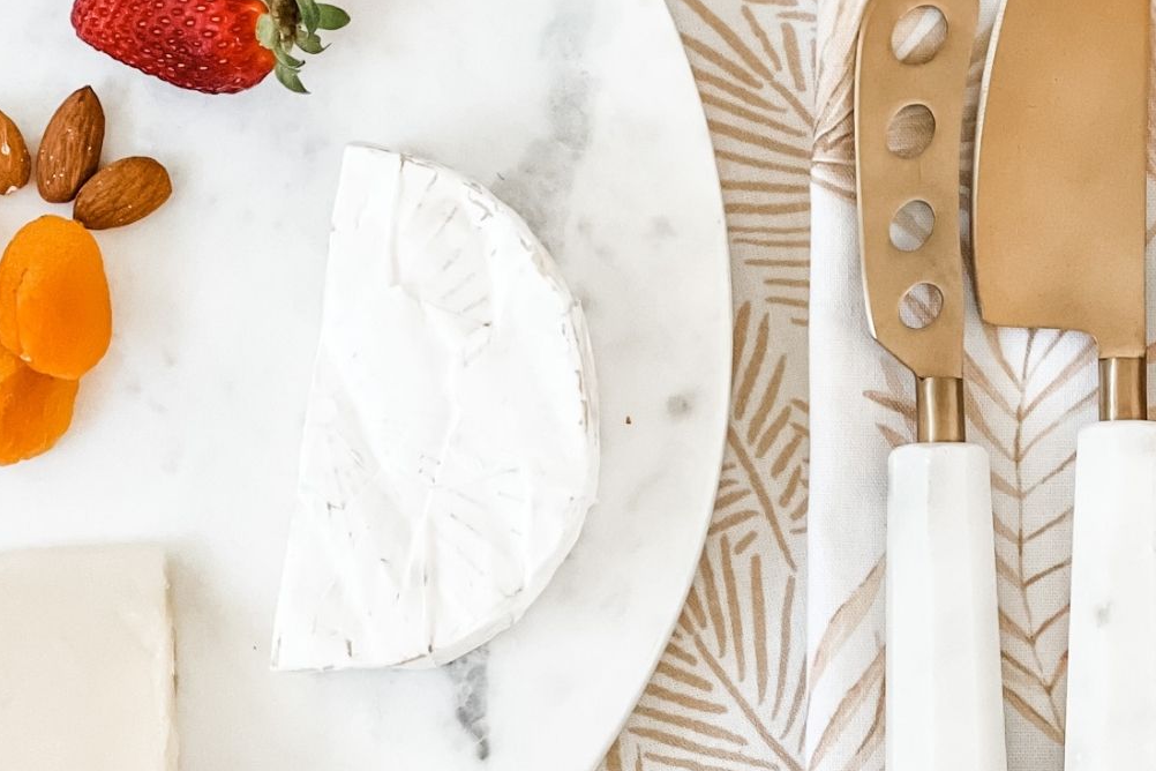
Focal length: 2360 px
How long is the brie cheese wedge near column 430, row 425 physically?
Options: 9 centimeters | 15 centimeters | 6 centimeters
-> 9 centimeters
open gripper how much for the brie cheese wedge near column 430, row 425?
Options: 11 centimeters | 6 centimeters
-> 6 centimeters
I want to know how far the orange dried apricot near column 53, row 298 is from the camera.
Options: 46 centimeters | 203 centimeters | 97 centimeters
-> 46 centimeters
